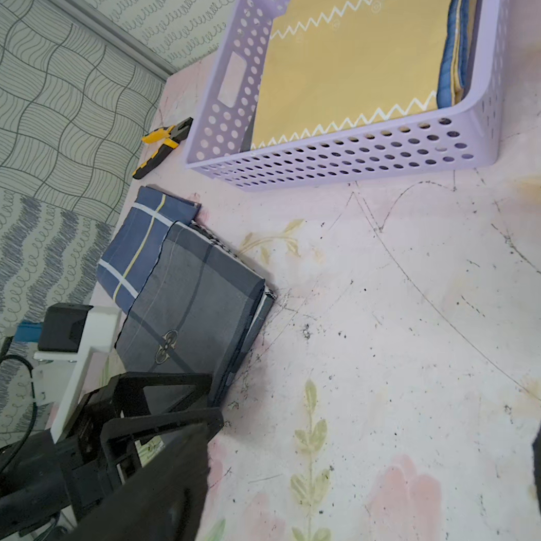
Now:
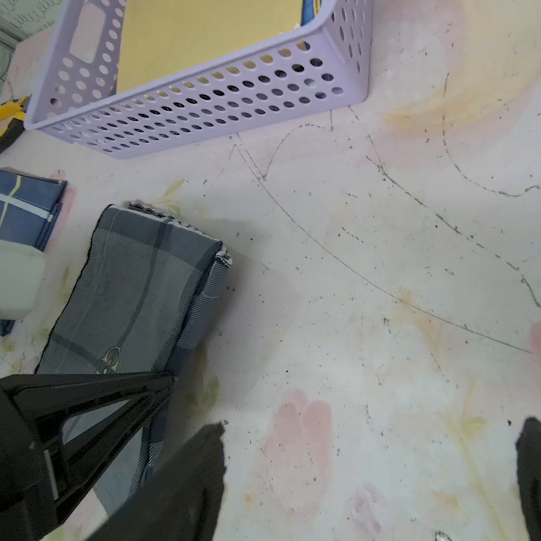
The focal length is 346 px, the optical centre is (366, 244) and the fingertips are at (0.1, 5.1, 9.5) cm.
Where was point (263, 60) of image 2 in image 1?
[401, 130]
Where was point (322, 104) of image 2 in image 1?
[448, 166]
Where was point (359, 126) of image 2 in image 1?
[485, 190]
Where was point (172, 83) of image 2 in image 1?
[311, 143]
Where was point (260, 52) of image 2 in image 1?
[400, 125]
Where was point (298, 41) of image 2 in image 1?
[440, 118]
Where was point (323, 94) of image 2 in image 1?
[451, 158]
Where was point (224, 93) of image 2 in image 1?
[354, 153]
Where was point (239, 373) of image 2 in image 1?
[346, 422]
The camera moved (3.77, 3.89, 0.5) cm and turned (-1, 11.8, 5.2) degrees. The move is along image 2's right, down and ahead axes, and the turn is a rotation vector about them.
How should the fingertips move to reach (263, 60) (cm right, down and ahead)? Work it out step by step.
Match in image 1: (401, 130)
Lens distortion: small
With the camera's turn undone = (401, 130) rotated by (1, -11.8, -5.2) degrees = (319, 123)
Parallax in y = 123 − 60 = 63 px
Pixels from centre = 123 − 244 = -121 px
Depth = (focal length × move down − pixels from centre × move ahead) ÷ parallax = (346 × 3.89 − (-121) × 0.5) ÷ 63 = (1345.94 − (-60.5)) ÷ 63 = 1406.44 ÷ 63 = 22.3 cm
Right of the camera ≈ -6.7 cm
Down from the camera ≈ -11.1 cm
Offset = (right, down, depth) − fingertips = (-6.7, -11.1, 22.3) − (0.1, 5.1, 9.5) = (-6.8, -16.2, 12.8) cm
Would closing now pinch that exact spot? no
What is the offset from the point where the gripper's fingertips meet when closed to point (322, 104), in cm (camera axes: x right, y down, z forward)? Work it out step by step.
Match in image 1: (448, 166)
Lens distortion: small, but non-square pixels can throw off triangulation
Depth ≈ 28.1 cm
Right of the camera ≈ -3.5 cm
Down from the camera ≈ -10.6 cm
Offset = (right, down, depth) − fingertips = (-3.5, -10.6, 28.1) − (0.1, 5.1, 9.5) = (-3.6, -15.7, 18.6) cm
Would closing now pinch that exact spot? no
